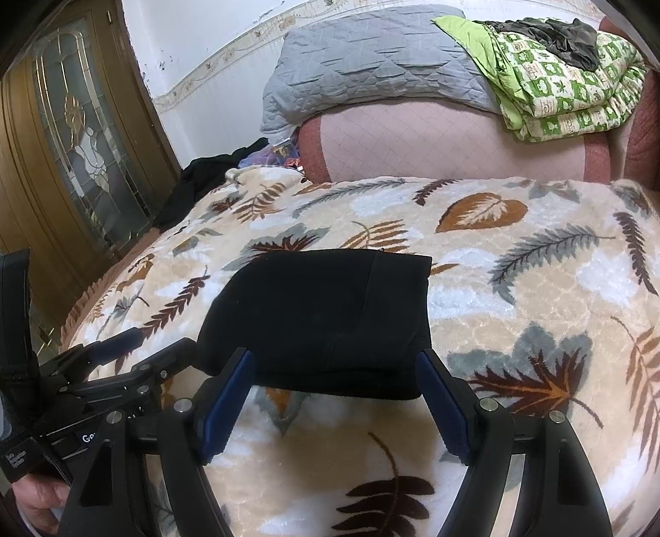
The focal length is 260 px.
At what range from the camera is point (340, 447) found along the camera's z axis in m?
0.164

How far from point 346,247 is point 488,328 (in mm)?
220

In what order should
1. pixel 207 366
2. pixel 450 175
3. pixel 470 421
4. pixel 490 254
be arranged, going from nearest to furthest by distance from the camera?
pixel 470 421
pixel 207 366
pixel 490 254
pixel 450 175

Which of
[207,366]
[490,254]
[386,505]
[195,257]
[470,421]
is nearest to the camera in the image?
[470,421]

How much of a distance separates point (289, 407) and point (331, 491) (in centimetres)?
8.4

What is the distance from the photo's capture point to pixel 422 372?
101 mm

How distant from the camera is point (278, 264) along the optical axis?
27.5cm

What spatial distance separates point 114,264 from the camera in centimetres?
90.5

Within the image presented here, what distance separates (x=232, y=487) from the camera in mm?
145

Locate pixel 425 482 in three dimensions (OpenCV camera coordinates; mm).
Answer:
(64, 144, 125)

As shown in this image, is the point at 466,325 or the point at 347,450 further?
the point at 466,325

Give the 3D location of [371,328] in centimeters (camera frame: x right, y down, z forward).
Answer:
(3.2, 4.6, 19.6)

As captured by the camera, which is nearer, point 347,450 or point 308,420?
point 347,450

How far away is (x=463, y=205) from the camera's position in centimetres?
37.2

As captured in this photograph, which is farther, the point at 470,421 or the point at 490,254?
the point at 490,254

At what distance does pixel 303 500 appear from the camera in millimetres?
133

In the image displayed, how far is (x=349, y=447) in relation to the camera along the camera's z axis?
16.2 cm

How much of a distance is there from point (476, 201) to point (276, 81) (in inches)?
22.44

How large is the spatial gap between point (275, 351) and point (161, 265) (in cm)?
36.0

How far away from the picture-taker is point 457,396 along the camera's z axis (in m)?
0.076

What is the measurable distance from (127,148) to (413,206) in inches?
50.70

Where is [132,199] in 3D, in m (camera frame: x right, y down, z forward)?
(-0.944, -0.346, 0.963)

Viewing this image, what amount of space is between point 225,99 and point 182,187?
47.5cm
